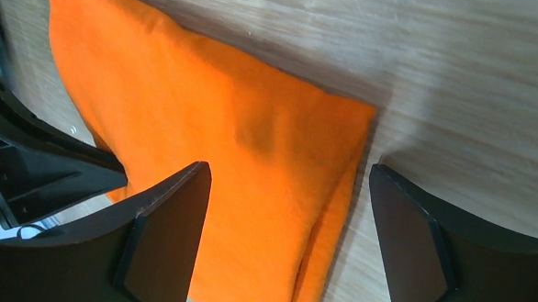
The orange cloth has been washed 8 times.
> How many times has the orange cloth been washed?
8 times
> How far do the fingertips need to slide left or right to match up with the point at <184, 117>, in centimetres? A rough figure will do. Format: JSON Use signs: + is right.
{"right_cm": -6}
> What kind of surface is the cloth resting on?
It is resting on a light, greyish surface with a wood grain.
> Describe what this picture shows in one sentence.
A piece of folded orange cloth lies on a light wood-grain surface, with dark gripper fingers reaching in at the bottom and another black object at the left edge.
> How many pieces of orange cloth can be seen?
There is one piece of orange cloth.
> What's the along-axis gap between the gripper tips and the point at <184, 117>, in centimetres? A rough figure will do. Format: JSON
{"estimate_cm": 4}
